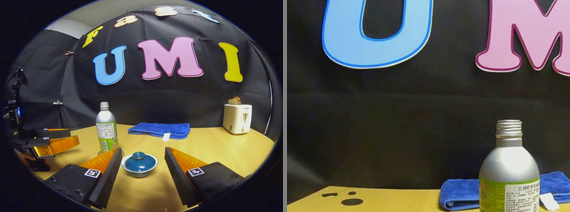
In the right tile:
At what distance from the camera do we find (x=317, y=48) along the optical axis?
58.2cm

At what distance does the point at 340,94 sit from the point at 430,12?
0.326 meters

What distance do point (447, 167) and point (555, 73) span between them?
39.9 centimetres

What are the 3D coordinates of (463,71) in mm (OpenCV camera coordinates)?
(83, -98, 565)

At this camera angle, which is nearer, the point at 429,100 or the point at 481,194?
the point at 481,194

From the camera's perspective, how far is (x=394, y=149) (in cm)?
58.0

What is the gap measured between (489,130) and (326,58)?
48.0 centimetres

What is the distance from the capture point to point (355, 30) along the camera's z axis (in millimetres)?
570

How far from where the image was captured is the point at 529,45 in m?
0.548

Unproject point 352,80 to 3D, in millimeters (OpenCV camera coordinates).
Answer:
(-197, -76, 580)

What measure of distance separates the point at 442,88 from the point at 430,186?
0.283 meters

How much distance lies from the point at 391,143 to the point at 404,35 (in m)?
0.305

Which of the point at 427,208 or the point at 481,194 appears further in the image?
the point at 427,208

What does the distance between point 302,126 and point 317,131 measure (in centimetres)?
5.1

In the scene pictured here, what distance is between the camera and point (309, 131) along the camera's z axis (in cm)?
58.9

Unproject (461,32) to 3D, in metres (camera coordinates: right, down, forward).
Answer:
(0.074, -0.213, 0.563)

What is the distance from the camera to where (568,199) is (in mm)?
400

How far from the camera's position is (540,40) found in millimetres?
546

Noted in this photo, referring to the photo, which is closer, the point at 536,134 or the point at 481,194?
the point at 481,194

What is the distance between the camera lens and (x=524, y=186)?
198 millimetres

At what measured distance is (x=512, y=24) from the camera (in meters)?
0.553
